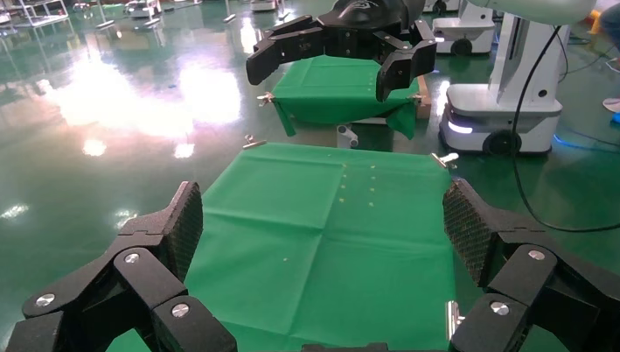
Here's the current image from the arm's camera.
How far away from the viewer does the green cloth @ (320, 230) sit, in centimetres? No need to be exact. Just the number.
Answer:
83
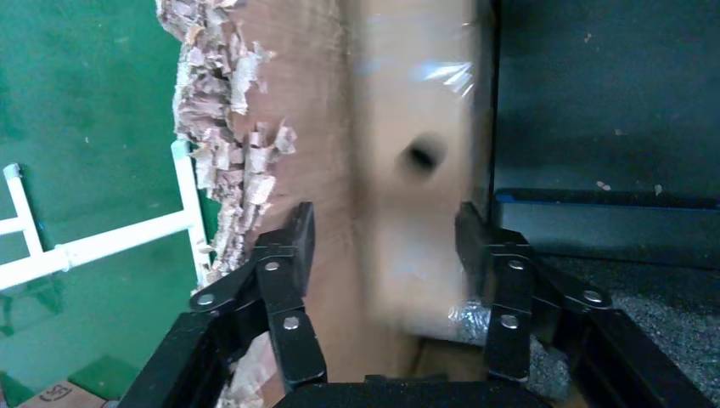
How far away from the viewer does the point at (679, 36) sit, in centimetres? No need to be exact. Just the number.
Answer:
21
